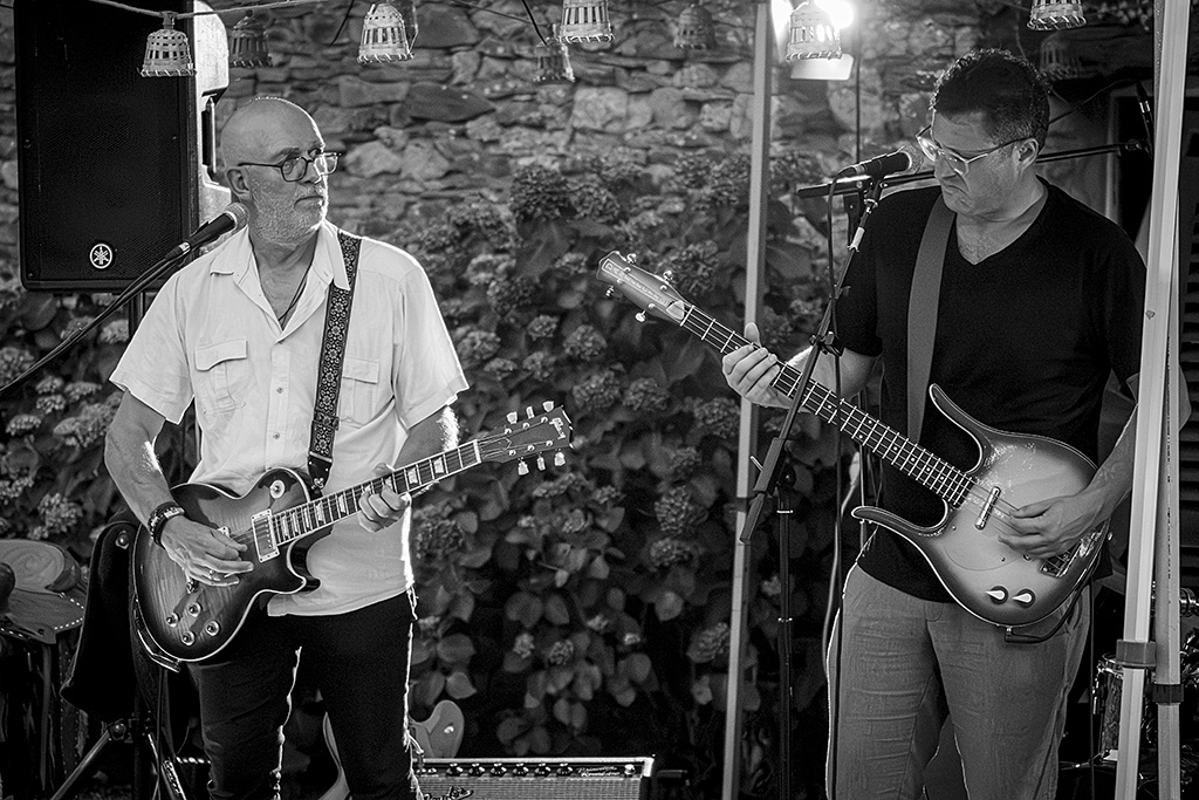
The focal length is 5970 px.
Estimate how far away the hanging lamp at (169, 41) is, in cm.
1090.0
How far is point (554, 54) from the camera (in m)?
13.353
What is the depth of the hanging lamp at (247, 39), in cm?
1310.0
